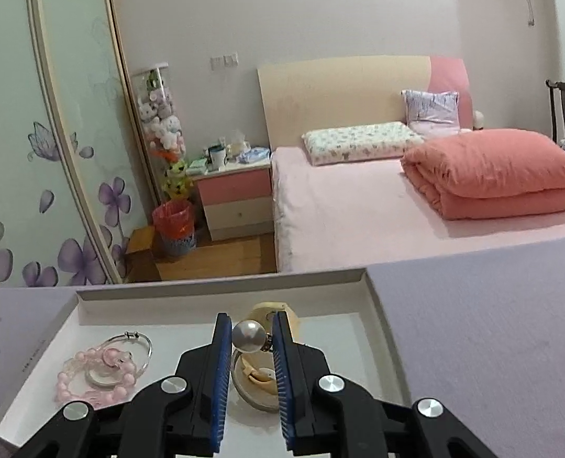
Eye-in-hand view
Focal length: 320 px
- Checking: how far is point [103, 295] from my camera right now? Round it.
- Estimated at 32 cm.
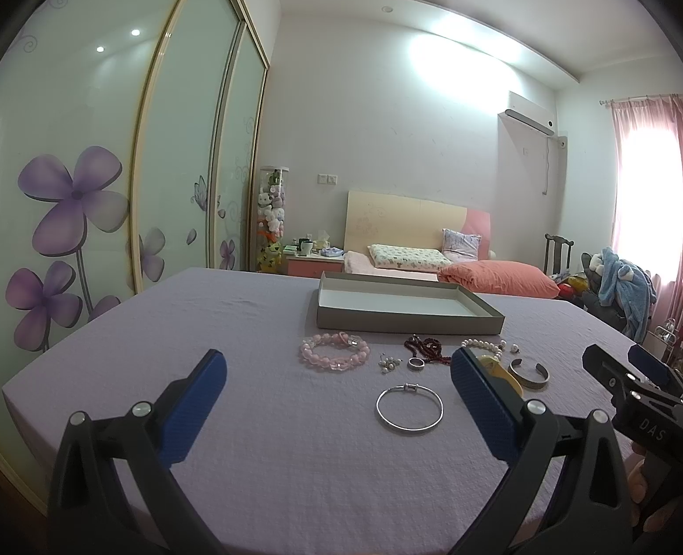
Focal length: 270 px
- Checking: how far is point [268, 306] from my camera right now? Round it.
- Estimated at 46 cm.
